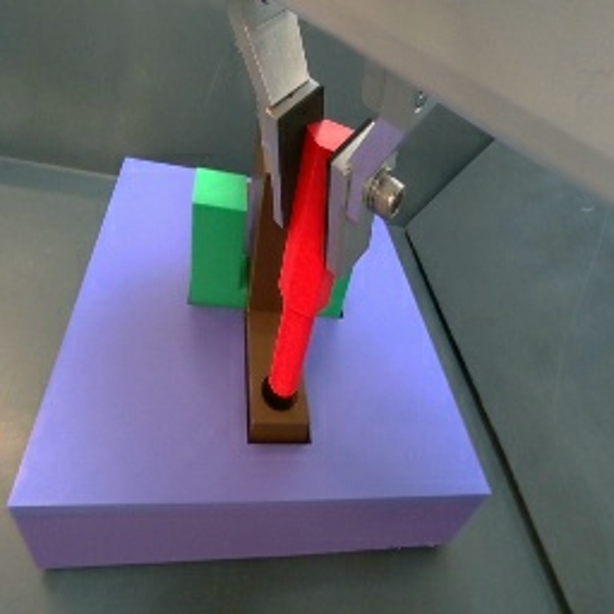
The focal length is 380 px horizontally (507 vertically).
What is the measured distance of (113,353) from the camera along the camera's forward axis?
202mm

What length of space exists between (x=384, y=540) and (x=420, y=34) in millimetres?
205

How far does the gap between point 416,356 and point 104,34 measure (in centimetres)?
34.7

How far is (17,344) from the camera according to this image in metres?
0.253

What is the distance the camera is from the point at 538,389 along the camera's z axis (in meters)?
0.287

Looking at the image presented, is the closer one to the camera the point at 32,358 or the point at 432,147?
the point at 32,358

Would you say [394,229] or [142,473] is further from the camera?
[394,229]

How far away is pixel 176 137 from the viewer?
39.0cm

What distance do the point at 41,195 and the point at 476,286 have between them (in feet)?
1.364

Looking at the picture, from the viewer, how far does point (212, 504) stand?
0.169 m

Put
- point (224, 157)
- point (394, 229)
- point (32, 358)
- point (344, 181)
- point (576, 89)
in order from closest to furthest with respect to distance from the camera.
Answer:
point (576, 89), point (344, 181), point (32, 358), point (224, 157), point (394, 229)

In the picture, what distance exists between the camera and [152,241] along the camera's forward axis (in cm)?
26.1

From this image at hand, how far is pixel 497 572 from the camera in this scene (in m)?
0.237

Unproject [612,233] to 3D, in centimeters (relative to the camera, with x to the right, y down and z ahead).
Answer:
(25.3, -4.4, 30.0)

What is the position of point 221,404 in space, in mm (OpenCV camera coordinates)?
(-42, 39, 199)

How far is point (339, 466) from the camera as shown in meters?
0.193

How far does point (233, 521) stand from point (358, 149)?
0.462ft

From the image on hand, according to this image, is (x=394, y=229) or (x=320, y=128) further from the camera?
(x=394, y=229)

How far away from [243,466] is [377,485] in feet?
0.226

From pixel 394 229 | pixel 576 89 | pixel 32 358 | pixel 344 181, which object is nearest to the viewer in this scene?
pixel 576 89

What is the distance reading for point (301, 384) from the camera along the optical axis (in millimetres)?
206

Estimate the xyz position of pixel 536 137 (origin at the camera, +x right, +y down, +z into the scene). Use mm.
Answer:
(39, -21, 61)

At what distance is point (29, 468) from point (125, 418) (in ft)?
0.131
